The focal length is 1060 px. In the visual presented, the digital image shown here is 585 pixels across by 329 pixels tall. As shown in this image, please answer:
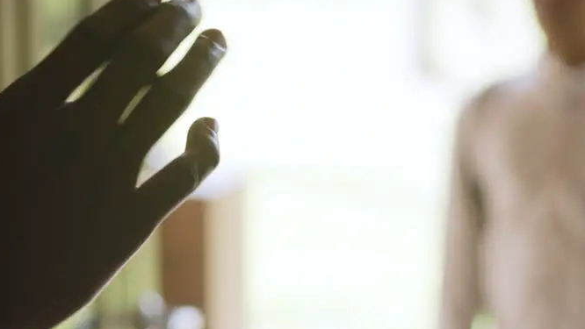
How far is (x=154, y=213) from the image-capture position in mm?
461

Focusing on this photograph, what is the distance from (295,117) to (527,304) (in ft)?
9.71

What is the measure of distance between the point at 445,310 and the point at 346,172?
287cm

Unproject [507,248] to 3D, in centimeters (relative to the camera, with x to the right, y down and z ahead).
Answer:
(29, 11, 147)

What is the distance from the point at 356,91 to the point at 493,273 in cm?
276

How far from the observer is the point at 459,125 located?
60.3 inches

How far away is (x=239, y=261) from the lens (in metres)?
2.05

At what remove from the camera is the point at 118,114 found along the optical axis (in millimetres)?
454

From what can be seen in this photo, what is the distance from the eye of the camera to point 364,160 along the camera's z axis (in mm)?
4391

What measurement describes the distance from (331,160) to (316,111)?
227 millimetres

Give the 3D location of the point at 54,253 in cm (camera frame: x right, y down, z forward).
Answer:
(-10, 4, 44)

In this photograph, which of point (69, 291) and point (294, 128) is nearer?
point (69, 291)

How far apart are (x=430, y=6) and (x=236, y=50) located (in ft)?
2.81

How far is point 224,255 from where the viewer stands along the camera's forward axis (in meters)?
1.93

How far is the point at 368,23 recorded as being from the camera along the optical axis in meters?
4.09

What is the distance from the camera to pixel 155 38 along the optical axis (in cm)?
46

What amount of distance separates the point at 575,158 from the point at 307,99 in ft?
9.61

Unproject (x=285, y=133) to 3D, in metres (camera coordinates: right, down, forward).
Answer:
(-0.03, -0.13, 4.39)

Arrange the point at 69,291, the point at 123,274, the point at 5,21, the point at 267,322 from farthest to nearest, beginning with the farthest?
the point at 267,322 → the point at 123,274 → the point at 5,21 → the point at 69,291

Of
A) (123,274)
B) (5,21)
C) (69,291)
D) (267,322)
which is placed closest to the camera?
(69,291)

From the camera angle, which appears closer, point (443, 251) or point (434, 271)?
point (443, 251)

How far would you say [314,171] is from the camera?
174 inches

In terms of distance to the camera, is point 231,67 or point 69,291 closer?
point 69,291
